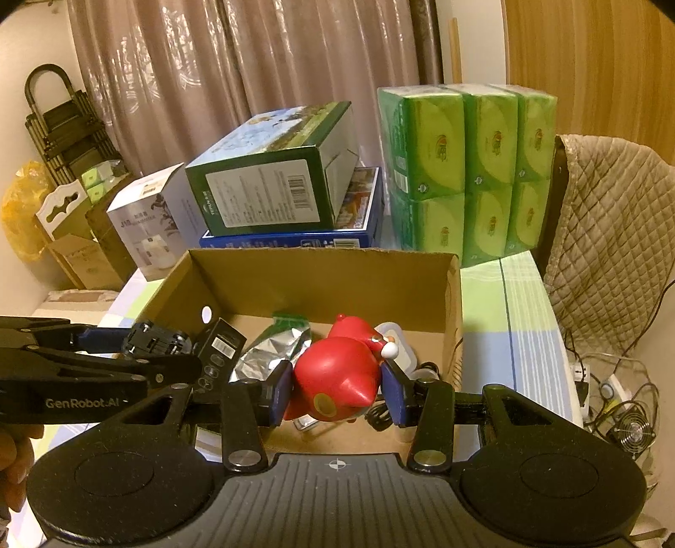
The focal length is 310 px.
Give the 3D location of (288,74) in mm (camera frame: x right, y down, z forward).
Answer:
(-211, -861, 1159)

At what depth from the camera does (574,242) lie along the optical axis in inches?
18.67

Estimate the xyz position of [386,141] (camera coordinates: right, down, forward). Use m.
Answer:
(0.064, -0.174, 0.386)

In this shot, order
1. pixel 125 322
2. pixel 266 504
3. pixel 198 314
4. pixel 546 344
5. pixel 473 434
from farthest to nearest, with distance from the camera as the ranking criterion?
pixel 125 322, pixel 198 314, pixel 546 344, pixel 473 434, pixel 266 504

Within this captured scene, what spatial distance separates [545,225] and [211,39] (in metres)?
1.445

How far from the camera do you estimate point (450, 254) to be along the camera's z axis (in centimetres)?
30.1

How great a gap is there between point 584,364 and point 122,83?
2248 millimetres

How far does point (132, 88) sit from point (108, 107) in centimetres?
26.9

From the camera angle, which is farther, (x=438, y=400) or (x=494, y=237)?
(x=494, y=237)

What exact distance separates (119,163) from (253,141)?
1.191 m

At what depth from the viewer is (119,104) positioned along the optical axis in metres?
1.285

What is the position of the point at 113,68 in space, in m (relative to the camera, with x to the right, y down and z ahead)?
(-1.210, -1.146, 1.116)

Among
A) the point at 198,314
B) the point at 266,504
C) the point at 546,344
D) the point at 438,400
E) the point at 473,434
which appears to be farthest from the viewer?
the point at 198,314

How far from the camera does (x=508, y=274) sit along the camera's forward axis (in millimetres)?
439

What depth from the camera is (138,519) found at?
0.105ft

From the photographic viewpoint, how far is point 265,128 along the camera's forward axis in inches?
18.23

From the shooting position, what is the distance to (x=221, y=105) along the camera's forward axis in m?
1.309

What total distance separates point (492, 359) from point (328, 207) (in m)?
0.282

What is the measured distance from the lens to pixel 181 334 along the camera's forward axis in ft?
0.617

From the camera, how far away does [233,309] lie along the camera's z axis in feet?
1.493

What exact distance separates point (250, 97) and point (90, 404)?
1413 millimetres

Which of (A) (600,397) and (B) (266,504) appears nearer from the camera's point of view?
(B) (266,504)

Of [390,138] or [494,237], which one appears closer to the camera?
[390,138]
